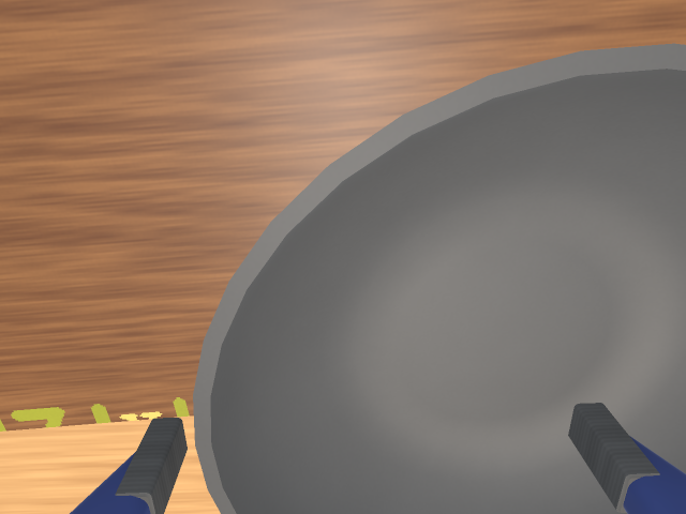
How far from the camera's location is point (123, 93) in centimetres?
9.4

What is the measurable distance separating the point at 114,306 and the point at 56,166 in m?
0.035

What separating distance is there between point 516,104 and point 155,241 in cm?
8.1

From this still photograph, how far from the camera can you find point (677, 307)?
0.371 ft

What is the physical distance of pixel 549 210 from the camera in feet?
0.342

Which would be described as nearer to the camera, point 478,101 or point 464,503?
point 478,101

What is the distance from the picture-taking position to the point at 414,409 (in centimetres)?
12.8

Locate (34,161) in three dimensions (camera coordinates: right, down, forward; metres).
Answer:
(-0.065, -0.020, 0.099)

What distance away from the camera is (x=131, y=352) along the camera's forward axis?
0.121 metres

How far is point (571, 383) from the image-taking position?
126mm

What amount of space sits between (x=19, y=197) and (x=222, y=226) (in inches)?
1.72

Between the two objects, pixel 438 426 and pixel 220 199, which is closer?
pixel 220 199

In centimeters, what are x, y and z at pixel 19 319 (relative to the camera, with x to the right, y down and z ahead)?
(-7.9, 1.5, 11.5)

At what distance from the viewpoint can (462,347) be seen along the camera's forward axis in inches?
4.70

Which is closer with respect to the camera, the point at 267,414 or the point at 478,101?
the point at 478,101

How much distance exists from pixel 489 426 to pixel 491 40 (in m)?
0.099

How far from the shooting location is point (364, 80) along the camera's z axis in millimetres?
95
